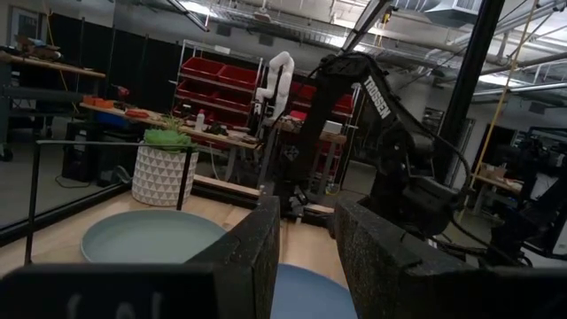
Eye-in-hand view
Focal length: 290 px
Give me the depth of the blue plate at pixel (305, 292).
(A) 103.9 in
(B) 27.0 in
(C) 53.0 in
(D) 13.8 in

(D)

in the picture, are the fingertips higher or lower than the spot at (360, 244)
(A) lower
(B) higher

(B)

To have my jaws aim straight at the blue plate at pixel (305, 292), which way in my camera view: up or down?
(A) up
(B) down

(B)

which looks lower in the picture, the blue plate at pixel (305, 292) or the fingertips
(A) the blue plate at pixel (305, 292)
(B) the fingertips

(A)

